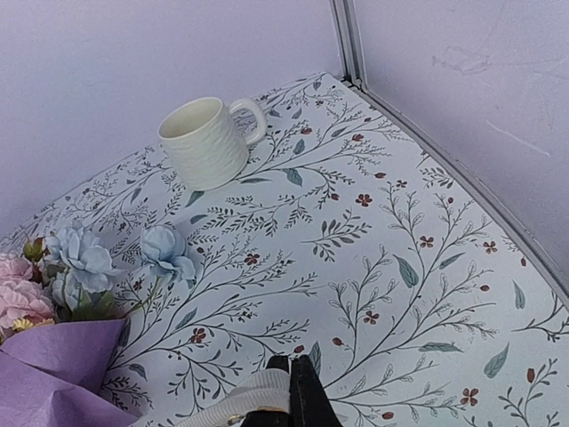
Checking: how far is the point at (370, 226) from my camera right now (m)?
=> 0.282 metres.
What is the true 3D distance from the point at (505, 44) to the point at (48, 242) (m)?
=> 0.504 metres.
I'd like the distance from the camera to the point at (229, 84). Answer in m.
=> 0.486 metres.
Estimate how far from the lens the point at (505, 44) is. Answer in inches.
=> 8.0 inches.
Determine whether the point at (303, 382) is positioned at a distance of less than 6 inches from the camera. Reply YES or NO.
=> YES.
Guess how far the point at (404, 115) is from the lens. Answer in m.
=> 0.434 metres.
